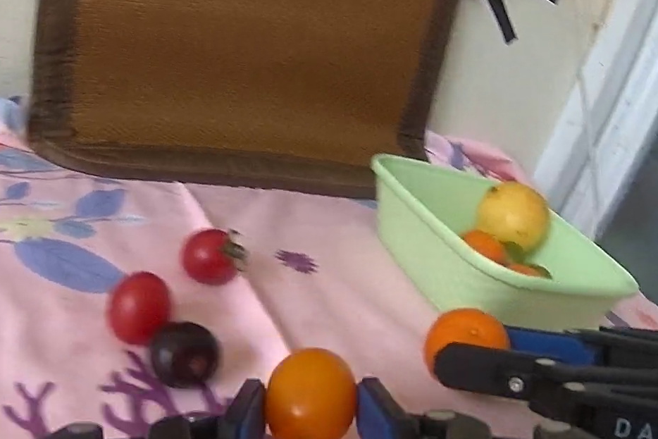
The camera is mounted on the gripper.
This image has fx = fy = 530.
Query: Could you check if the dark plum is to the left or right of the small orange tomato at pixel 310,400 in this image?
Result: left
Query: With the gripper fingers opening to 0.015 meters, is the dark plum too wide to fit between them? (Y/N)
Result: Y
